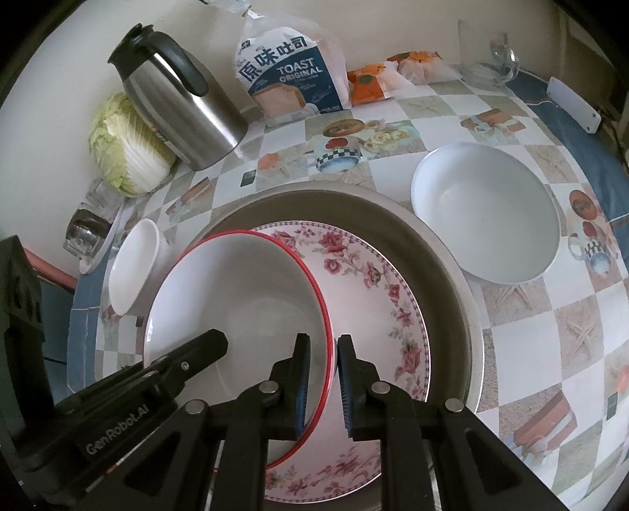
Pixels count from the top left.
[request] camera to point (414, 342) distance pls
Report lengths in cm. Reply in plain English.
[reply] Its depth is about 11.3 centimetres.
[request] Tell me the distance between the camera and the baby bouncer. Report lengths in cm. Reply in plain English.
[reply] I can't see the baby bouncer here.
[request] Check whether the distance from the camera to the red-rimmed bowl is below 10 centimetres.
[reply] nope
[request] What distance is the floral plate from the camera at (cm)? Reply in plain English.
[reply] Its depth is about 13.6 centimetres.
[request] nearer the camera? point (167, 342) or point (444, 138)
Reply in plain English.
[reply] It's point (167, 342).
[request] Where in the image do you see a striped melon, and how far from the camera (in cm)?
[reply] There isn't a striped melon in this view.
